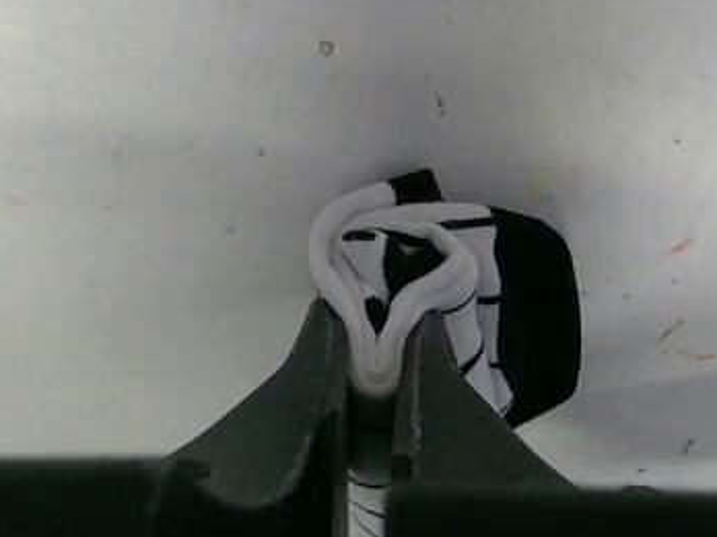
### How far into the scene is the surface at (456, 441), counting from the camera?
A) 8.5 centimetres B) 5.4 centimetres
A)

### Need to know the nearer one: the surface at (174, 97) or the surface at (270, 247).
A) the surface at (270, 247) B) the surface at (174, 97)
B)

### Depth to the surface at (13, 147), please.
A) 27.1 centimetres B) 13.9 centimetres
B)

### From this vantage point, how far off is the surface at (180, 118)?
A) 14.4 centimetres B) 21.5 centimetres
A)

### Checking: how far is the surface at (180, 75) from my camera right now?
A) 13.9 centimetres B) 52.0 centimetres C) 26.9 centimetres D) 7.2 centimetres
A)

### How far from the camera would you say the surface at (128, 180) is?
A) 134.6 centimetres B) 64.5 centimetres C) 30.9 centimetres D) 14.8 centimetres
D)

